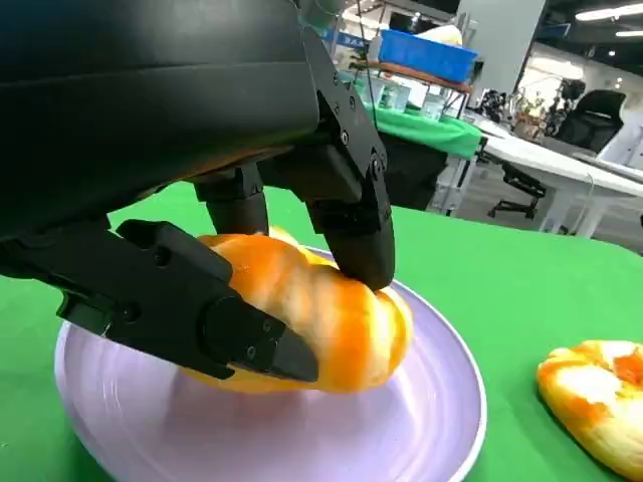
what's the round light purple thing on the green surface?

it's a plate.

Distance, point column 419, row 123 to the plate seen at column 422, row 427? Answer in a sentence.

It comes to 822 mm.

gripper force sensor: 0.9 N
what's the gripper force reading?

0.9 N

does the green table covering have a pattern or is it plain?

plain solid green

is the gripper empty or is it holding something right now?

it's closed around a piece of bread.

